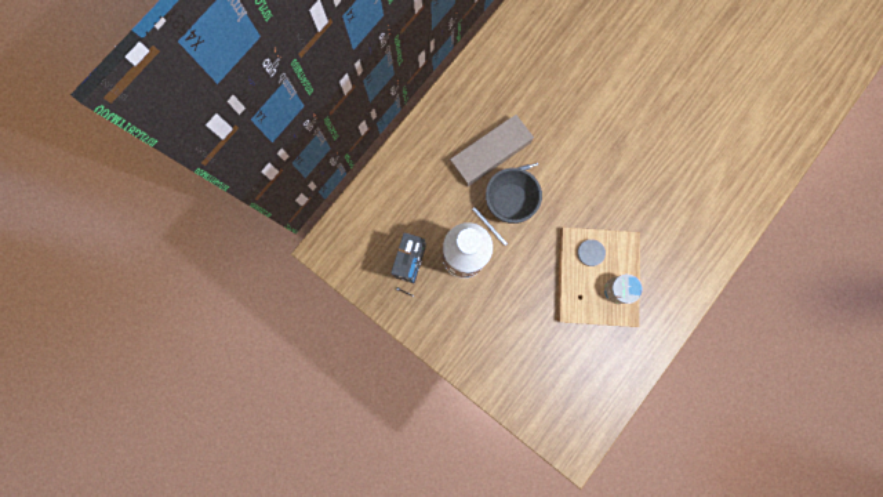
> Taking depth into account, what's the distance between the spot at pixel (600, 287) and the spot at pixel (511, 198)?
18.3 centimetres.
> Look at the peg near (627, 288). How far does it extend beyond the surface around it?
3.9 centimetres.
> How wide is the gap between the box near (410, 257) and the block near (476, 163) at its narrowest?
10.9 centimetres.
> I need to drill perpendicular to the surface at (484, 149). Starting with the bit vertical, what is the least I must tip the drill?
0°.
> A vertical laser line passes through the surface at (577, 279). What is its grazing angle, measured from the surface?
90°.
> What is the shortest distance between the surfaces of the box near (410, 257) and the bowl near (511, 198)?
10.3 centimetres.
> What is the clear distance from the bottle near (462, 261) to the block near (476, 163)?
7.5 centimetres.
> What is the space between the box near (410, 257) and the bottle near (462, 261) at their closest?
2.7 centimetres.
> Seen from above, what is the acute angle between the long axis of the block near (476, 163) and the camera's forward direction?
53°.
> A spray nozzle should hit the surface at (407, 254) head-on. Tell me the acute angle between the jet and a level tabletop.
90°.
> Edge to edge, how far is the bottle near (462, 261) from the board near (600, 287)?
11.0 centimetres.
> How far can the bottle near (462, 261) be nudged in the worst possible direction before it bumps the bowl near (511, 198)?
3.8 centimetres.
